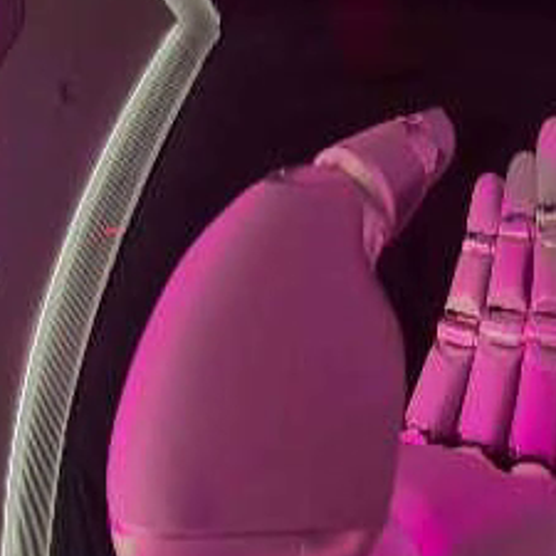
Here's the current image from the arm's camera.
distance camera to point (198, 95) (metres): 1.38
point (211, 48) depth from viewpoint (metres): 1.45
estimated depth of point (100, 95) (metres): 1.30
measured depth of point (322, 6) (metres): 1.09
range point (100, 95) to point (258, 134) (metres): 0.78
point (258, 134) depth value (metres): 1.07
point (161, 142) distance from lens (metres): 1.41
